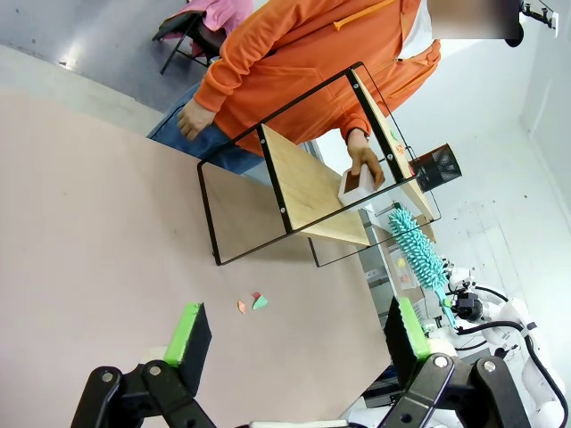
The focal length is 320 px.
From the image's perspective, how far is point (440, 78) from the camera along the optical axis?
2.520 meters

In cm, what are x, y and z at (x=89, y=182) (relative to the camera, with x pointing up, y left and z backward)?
(6.8, 28.6, -39.1)

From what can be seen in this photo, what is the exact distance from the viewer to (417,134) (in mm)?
3296

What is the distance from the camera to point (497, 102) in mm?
2869

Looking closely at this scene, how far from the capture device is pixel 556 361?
8.416 feet

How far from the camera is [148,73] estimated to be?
1931 mm

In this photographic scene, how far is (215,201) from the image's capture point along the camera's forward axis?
627 millimetres

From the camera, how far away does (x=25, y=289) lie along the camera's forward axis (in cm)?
26.1

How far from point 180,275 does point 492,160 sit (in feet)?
13.457

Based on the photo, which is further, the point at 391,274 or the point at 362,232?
the point at 391,274

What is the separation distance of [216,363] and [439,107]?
331.6cm

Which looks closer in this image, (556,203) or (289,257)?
(289,257)

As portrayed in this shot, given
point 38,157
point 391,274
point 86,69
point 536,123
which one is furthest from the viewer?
point 536,123

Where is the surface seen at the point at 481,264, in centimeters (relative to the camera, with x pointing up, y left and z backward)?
(-40.7, -224.7, -335.7)

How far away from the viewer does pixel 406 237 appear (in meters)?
0.942

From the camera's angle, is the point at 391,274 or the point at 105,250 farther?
the point at 391,274

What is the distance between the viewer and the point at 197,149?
74.3cm

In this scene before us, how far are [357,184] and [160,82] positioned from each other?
193.2 cm

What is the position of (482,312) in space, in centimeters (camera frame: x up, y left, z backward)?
(-27.5, -63.5, -92.2)

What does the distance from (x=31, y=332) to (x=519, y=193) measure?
4232 millimetres

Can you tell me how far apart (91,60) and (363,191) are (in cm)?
185.7

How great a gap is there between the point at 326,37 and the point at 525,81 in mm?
3338

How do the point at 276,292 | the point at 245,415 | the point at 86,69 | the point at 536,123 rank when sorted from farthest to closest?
1. the point at 536,123
2. the point at 86,69
3. the point at 276,292
4. the point at 245,415
